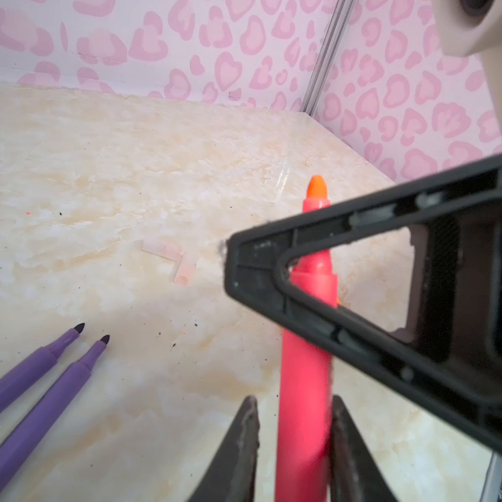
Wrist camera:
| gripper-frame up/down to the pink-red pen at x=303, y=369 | Up: 2.7 cm. |
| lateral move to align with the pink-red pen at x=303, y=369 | Right: 0.4 cm. |
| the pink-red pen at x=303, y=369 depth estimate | 7.6 cm. |
